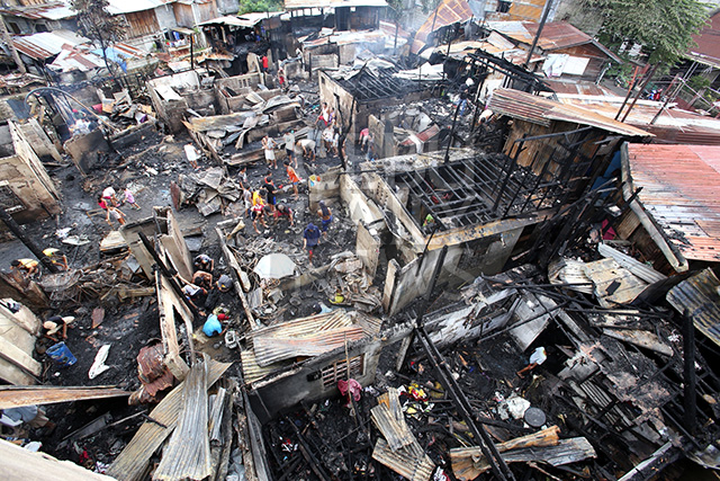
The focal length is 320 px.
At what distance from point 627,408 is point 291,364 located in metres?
7.73

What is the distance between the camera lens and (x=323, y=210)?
12484 mm

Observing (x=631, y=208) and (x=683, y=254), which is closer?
(x=683, y=254)

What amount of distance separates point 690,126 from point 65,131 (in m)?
29.3

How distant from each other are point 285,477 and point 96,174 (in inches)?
667

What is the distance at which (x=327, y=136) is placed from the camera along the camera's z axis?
17422mm

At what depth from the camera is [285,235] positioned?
13227 mm

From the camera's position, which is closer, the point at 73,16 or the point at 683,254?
the point at 683,254

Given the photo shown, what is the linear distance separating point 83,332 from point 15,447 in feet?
25.1

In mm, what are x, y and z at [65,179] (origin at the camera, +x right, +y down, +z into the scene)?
(-14426, -2979, 15711)

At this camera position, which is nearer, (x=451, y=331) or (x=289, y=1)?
(x=451, y=331)

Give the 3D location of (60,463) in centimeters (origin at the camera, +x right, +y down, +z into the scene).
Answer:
(-385, 286, 412)

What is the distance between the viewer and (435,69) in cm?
2111

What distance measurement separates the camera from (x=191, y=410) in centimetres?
650

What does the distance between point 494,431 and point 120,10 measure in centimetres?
3986

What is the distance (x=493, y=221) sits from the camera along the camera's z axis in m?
10.3

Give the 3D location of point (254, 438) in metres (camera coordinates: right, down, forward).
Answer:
(-2.15, 4.05, 6.55)

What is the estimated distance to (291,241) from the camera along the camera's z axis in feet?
42.6

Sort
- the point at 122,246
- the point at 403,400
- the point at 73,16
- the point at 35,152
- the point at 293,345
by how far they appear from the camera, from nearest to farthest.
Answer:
the point at 293,345, the point at 403,400, the point at 122,246, the point at 35,152, the point at 73,16

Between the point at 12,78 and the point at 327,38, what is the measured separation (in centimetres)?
2183

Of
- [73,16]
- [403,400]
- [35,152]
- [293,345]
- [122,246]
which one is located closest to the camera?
[293,345]

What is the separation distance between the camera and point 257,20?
86.4 ft

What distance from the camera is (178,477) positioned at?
5.44m
